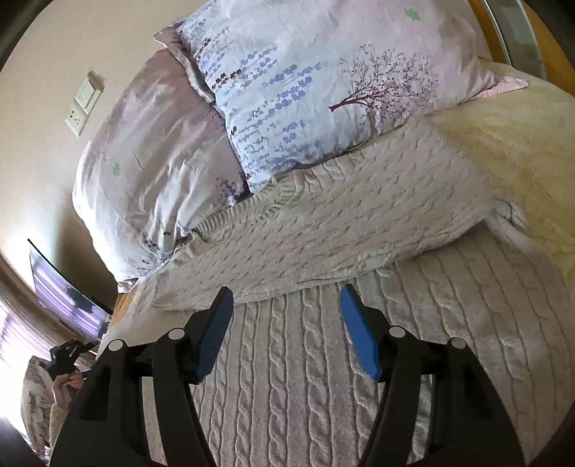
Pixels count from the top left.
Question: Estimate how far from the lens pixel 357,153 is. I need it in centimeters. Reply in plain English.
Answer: From where the picture was taken, pixel 357,153 is about 22.2 cm away.

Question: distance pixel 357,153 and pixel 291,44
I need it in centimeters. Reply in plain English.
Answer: Taking depth into account, pixel 357,153 and pixel 291,44 are 15.4 cm apart.

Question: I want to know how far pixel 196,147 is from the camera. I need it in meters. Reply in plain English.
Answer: Pixel 196,147 appears at a camera distance of 0.300 m.

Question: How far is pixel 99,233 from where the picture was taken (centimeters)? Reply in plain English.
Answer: The distance between the lens and pixel 99,233 is 32.4 cm.

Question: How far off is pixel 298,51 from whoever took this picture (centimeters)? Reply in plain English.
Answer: Pixel 298,51 appears at a camera distance of 18.7 cm.

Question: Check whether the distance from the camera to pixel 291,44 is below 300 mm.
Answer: yep

